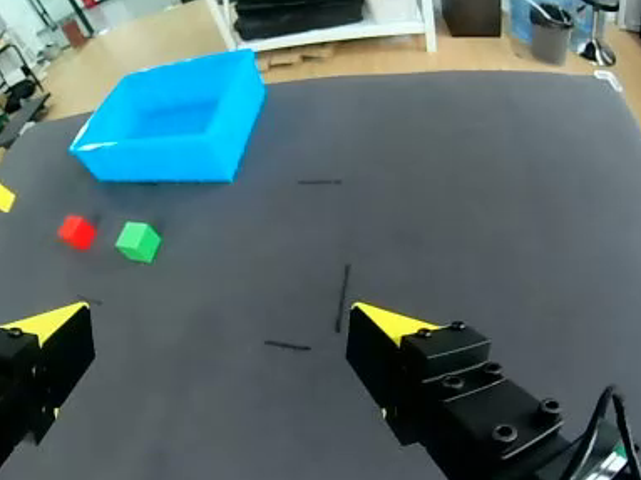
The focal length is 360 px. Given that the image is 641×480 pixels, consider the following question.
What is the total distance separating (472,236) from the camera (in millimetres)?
287

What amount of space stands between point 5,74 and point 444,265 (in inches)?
182.39

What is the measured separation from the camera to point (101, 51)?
2.704 m

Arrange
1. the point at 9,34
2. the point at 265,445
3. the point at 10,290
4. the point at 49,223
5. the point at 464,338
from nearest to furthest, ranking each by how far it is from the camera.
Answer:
the point at 464,338, the point at 265,445, the point at 10,290, the point at 49,223, the point at 9,34

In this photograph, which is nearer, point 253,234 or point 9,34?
point 253,234

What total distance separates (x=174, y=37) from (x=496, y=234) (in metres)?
2.894

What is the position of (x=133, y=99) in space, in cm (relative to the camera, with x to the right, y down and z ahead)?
(-27.9, -21.3, 45.3)

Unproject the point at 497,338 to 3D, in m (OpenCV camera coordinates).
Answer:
(0.138, 0.077, 0.239)

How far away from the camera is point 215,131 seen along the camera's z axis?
32.1cm

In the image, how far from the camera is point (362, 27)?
5.153 feet

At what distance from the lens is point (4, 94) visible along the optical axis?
8.138ft

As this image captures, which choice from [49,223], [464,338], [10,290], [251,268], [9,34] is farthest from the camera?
[9,34]

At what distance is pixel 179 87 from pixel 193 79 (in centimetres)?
2.9

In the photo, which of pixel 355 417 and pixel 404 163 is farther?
pixel 404 163

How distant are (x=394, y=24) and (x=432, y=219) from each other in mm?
1637

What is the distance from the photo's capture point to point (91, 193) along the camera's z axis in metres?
0.416

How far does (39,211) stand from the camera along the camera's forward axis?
0.421 meters

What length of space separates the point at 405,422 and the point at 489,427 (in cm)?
2.8

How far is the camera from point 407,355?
0.084 meters

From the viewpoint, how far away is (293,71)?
5.630 feet

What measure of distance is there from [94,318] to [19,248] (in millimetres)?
230

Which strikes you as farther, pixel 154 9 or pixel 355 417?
pixel 154 9

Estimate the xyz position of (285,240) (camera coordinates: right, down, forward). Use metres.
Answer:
(-0.032, 0.000, 0.324)
